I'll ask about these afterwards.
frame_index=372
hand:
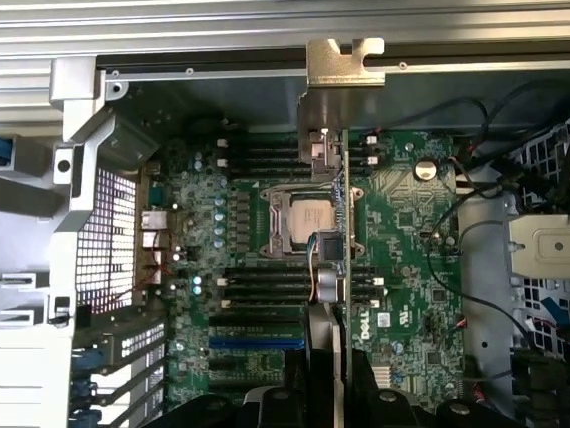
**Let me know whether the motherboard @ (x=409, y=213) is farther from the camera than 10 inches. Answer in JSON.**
{"answer": true}

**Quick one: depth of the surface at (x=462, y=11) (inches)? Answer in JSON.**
{"answer_in": 16.7}

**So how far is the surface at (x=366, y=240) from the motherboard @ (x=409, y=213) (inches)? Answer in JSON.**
{"answer_in": 2.0}

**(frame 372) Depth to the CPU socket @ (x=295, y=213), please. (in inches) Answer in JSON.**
{"answer_in": 15.1}

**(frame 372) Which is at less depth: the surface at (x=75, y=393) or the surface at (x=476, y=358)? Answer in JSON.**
{"answer": "surface at (x=75, y=393)"}

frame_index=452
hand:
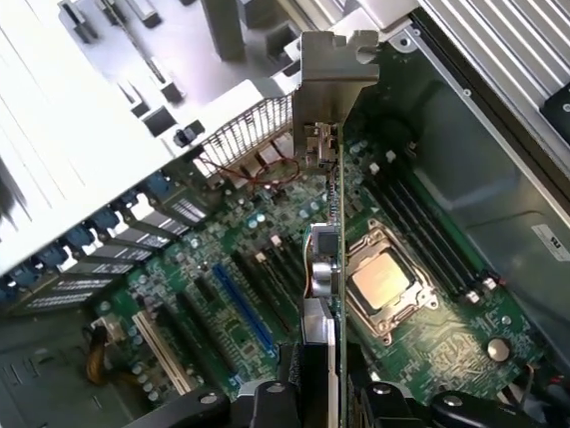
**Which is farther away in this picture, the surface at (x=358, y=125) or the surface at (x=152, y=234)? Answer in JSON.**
{"answer": "surface at (x=358, y=125)"}

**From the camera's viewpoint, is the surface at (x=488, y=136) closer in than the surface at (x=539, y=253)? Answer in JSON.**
{"answer": true}

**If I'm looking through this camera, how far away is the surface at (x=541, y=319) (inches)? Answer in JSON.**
{"answer_in": 13.5}

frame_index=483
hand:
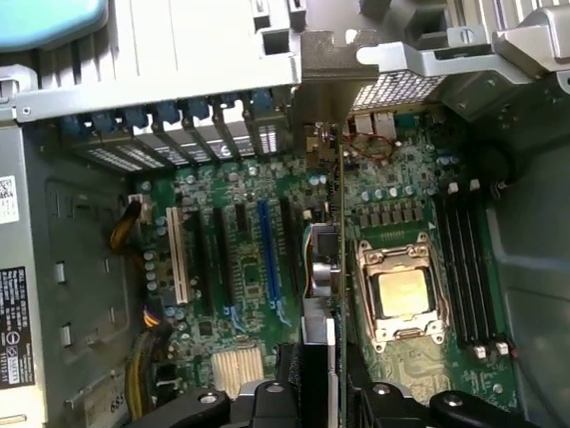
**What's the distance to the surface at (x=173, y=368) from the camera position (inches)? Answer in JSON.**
{"answer_in": 13.9}

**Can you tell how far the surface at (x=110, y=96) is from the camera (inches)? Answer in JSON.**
{"answer_in": 8.6}

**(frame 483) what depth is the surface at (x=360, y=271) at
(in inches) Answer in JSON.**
{"answer_in": 14.2}

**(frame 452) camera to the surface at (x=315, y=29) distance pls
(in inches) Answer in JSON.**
{"answer_in": 17.0}

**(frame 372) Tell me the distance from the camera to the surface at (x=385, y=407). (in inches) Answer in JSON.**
{"answer_in": 3.7}

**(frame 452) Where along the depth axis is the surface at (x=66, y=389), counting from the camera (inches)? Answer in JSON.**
{"answer_in": 10.9}

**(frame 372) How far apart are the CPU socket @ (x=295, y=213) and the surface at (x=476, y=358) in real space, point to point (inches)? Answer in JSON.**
{"answer_in": 8.9}

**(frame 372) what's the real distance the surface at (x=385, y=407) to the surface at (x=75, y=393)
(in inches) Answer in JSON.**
{"answer_in": 10.0}

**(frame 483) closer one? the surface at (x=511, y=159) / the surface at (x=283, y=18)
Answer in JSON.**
{"answer": "surface at (x=511, y=159)"}

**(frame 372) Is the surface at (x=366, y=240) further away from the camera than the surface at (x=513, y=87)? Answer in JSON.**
{"answer": true}

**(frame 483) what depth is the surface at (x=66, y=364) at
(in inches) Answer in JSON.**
{"answer_in": 9.3}

